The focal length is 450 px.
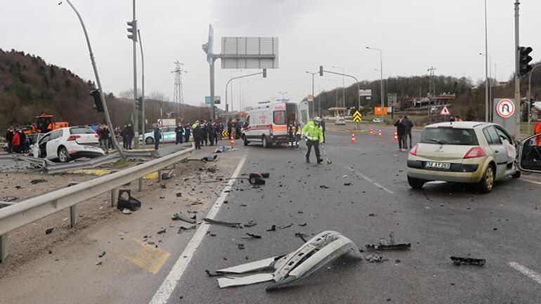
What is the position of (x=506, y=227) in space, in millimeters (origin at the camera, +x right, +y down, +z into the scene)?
(3354, 1070, 6473)

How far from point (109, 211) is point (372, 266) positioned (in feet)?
16.7

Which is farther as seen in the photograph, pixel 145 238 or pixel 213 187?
pixel 213 187

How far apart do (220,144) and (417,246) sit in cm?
2830

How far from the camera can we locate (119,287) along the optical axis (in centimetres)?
435

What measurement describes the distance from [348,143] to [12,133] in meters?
21.4

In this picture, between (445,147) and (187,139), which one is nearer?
(445,147)

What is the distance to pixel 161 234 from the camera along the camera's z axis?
6488 millimetres

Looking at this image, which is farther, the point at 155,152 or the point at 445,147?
the point at 155,152

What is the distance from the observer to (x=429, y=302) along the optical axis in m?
3.84

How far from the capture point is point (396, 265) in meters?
4.84

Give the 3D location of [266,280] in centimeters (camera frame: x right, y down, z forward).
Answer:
(-4, 126, 445)

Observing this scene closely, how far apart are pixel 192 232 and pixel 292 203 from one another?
2684mm

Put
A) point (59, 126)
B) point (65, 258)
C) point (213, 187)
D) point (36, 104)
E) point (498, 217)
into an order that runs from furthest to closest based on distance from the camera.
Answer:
point (36, 104)
point (59, 126)
point (213, 187)
point (498, 217)
point (65, 258)

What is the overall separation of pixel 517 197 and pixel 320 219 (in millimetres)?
4334

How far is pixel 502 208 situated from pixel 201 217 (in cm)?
514

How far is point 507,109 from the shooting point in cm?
1503

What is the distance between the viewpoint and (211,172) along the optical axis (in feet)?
47.6

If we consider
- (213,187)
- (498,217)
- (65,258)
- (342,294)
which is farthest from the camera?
(213,187)

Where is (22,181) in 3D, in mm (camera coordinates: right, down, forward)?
(-7491, 892, 13758)

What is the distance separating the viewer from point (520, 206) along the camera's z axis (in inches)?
314

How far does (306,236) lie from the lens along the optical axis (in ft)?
20.0

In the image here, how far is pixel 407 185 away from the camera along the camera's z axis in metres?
10.8
